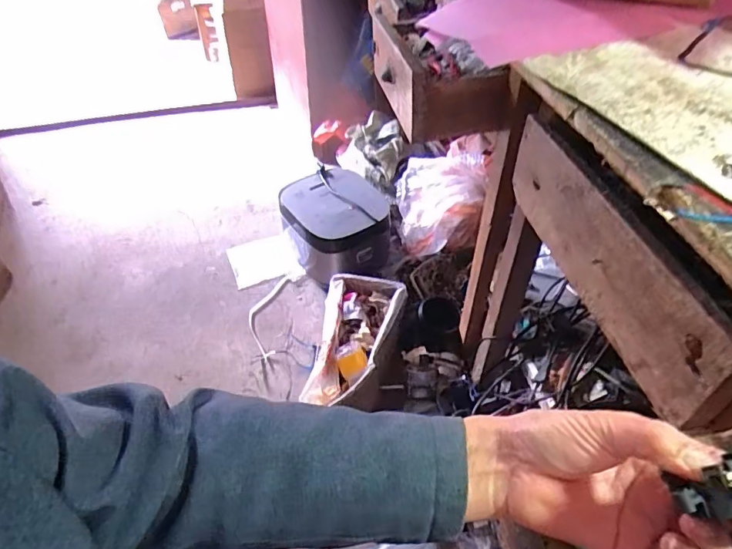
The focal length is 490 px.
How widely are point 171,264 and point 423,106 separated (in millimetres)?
987

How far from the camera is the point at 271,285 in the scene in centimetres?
142.0

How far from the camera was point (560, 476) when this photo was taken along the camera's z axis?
0.966ft

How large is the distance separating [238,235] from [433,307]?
696 millimetres

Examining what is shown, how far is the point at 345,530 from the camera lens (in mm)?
316

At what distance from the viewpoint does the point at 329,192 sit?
4.363 ft

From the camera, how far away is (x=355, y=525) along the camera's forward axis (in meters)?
0.316

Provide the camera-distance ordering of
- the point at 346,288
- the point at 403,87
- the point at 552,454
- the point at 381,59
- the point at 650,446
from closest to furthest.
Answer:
the point at 650,446, the point at 552,454, the point at 403,87, the point at 381,59, the point at 346,288

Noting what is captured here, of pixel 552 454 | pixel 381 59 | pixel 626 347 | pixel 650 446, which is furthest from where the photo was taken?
pixel 381 59

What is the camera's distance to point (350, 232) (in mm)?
1258

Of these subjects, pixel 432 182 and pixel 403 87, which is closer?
pixel 403 87

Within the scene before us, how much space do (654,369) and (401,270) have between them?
3.062 feet

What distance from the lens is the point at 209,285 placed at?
1.400m

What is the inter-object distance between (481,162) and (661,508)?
1.143 m

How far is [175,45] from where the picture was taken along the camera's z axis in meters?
2.385

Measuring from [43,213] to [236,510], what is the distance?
160.8cm

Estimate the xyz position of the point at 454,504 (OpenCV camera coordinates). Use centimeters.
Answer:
(5.6, 14.5, 30.8)

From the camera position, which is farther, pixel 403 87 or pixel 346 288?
pixel 346 288

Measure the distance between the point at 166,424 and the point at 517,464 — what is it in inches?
8.91

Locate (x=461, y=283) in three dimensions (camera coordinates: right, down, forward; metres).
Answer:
(0.254, 0.023, 1.296)

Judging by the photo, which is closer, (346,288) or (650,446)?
(650,446)

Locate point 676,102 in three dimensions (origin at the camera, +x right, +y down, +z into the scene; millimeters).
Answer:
(324, -179, 510)

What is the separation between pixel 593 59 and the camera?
0.593 m
